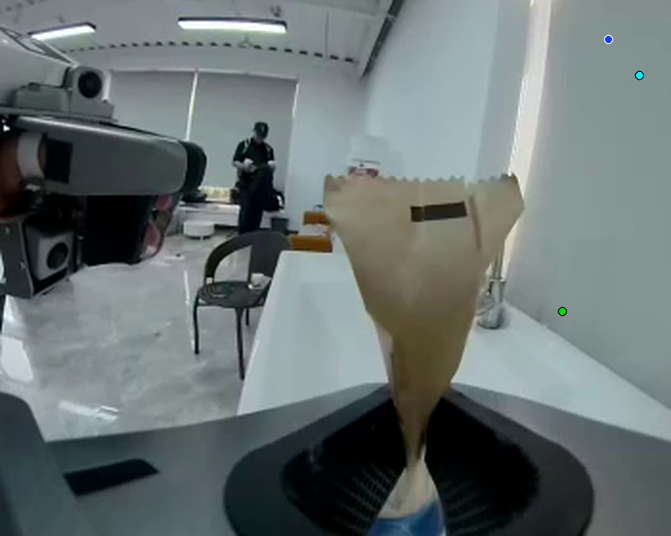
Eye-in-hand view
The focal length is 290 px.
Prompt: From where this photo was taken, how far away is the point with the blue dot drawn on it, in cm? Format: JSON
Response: {"estimate_cm": 33.5}

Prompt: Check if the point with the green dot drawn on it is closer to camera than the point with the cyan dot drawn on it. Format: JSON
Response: {"estimate": false}

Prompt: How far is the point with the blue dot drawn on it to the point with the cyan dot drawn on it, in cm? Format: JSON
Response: {"estimate_cm": 14.8}

